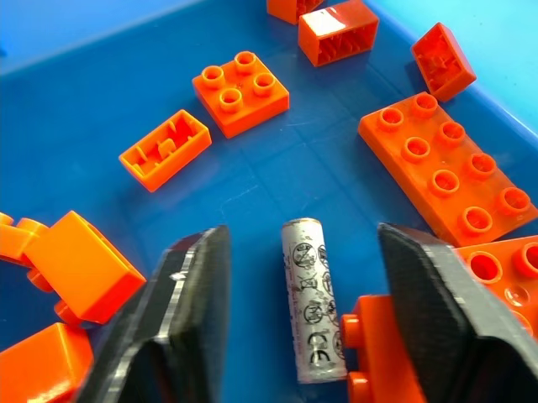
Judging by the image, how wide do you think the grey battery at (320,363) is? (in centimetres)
1.3 centimetres

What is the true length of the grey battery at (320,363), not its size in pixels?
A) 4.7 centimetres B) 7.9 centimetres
A) 4.7 centimetres

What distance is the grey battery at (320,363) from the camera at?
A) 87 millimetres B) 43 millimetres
A) 87 millimetres

